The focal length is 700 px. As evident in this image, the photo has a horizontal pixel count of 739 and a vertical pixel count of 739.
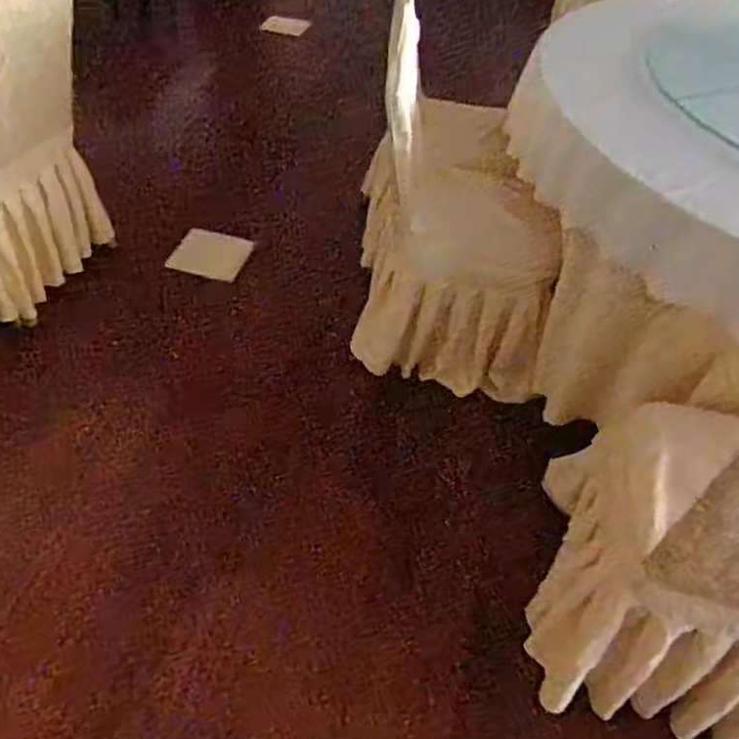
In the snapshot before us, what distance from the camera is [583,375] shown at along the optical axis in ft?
6.29

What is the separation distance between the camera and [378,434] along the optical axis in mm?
2254

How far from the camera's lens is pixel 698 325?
1.59 metres

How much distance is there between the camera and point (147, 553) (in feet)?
7.28

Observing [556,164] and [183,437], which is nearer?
[556,164]

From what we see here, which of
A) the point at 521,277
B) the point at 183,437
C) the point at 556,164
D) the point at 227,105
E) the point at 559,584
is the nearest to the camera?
the point at 559,584

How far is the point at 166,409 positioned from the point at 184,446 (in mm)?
139

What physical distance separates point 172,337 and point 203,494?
0.55 meters

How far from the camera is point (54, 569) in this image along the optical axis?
2.01 metres

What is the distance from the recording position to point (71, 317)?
88.10 inches

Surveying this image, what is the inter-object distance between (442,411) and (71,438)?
1156 millimetres

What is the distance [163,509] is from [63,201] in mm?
1037

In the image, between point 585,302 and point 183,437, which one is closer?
point 585,302

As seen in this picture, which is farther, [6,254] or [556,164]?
[6,254]

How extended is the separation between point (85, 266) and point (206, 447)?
73.2cm

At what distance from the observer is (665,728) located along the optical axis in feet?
4.63

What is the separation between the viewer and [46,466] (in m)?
2.08

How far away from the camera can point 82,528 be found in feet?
6.85

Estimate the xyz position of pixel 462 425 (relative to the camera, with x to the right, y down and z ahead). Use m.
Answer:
(0.283, 0.170, 2.149)

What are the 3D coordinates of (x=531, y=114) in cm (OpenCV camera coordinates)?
(44.0, -69.5, 191.3)

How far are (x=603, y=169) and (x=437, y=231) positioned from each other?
574 millimetres

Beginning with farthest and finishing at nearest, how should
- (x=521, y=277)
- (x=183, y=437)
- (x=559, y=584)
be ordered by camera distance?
(x=183, y=437) → (x=521, y=277) → (x=559, y=584)

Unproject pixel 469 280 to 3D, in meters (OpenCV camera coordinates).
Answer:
(0.276, -0.248, 1.943)
